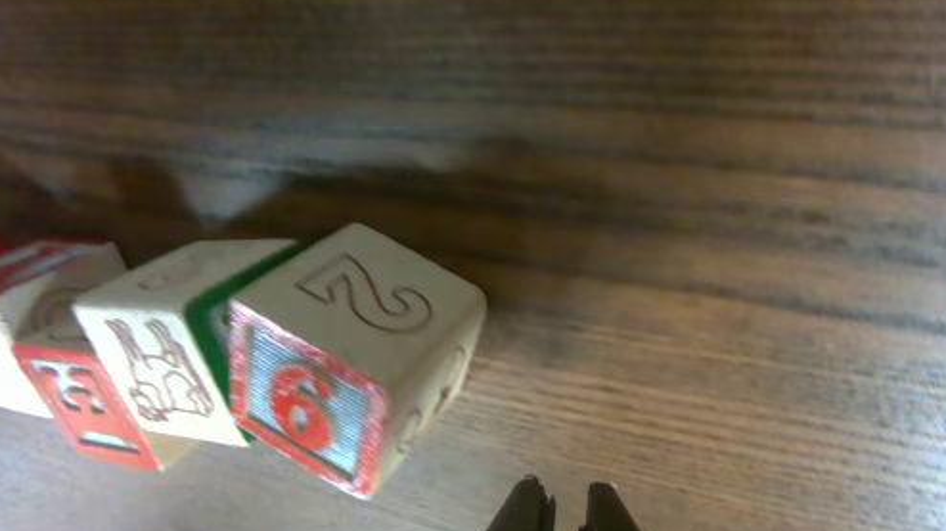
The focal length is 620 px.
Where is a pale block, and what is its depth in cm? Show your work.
Position in the image: (54, 353)
Endpoints: (27, 335), (159, 469)
Apparent size = √((159 − 27)² + (469 − 335)²) = 188 px
Physical size ≈ 3.8 cm
Distance from the camera = focal length × physical size / apparent size = 620 × 3.8 / 188 = 12.5 cm
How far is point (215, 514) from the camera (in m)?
0.198
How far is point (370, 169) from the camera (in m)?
0.110
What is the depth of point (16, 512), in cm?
27.0
